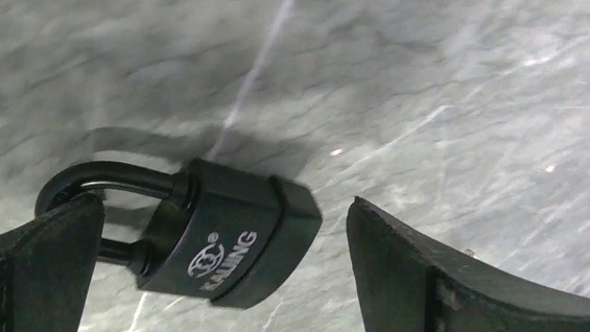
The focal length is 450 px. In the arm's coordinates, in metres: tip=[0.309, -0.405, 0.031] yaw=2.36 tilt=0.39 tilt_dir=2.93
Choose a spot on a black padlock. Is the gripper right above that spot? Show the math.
Black padlock: at (221, 246)
Spot straight below the gripper: (222, 202)
Gap right in the picture ≈ -0.004 m
Gap up in the picture ≈ -0.009 m
Picture right, in the arm's axes = (cos(yaw), sin(yaw)) = (cos(2.36), sin(2.36)) = (-0.710, 0.704)
Picture up, in the arm's axes = (-sin(yaw), cos(yaw)) = (-0.704, -0.710)
Move = gap right * picture right + gap up * picture up = -0.004 * (-0.710, 0.704) + (-0.009) * (-0.704, -0.710) = (0.009, 0.004) m
New position = tip + move = (0.309, -0.405) + (0.009, 0.004) = (0.318, -0.401) m
Length of the move = sqrt(0.009^2 + 0.004^2) = 0.010 m
Lined up (within 0.02 m)? 0.010 < 0.02, so yes
